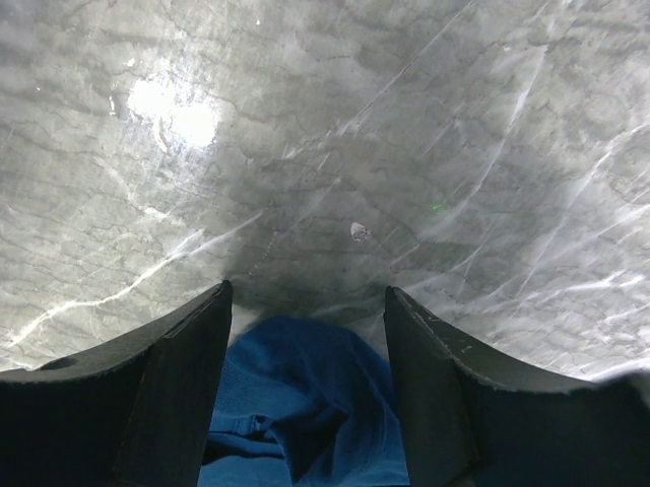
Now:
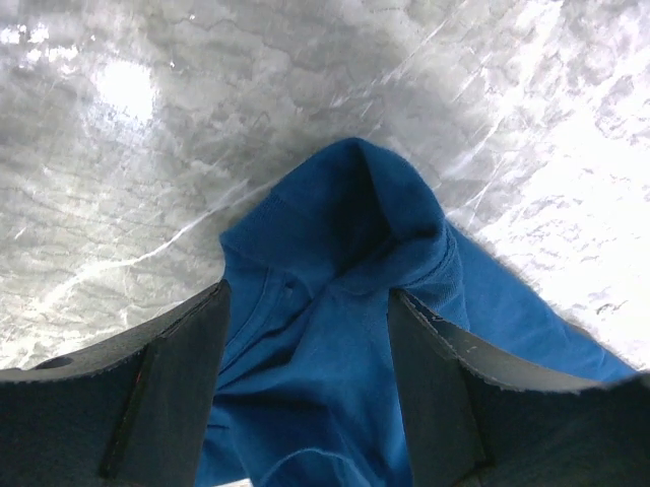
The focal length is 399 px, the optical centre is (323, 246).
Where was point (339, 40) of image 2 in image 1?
[285, 89]
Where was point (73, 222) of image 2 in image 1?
[39, 261]
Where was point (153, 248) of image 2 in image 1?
[116, 291]
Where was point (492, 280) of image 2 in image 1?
hidden
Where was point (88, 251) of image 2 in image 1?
[55, 289]
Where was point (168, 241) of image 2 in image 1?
[129, 286]
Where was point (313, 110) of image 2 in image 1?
[264, 161]
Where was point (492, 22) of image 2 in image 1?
[460, 70]
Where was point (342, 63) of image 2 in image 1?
[291, 113]
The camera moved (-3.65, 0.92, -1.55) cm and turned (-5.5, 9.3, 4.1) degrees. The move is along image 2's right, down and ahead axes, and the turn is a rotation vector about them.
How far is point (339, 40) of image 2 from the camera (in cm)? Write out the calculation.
Same point in image 1: (285, 89)
Lens distortion: small
With the camera's turn undone = (285, 89) rotated by (5.5, -9.3, -4.1) degrees = (201, 43)
Shift in x = 201 - 339 = -138 px
Pixels from centre = 201 - 323 = -122 px
Depth = (focal length · move right - pixels from centre · move ahead) / shift = (399 · (-3.65) - (-122) · (-1.55)) / (-138) = (-1456.35 - 189.1) / (-138) = -1645.45 / (-138) = 11.9 cm
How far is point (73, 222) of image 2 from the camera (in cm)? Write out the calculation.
Same point in image 1: (39, 261)
Lens distortion: small
With the camera's turn undone = (39, 261) rotated by (5.5, -9.3, -4.1) degrees = (-71, 248)
Shift in x = -71 - 73 = -144 px
Pixels from centre = -71 - 323 = -394 px
Depth = (focal length · move right - pixels from centre · move ahead) / shift = (399 · (-3.65) - (-394) · (-1.55)) / (-144) = (-1456.35 - 610.7) / (-144) = -2067.05 / (-144) = 14.4 cm
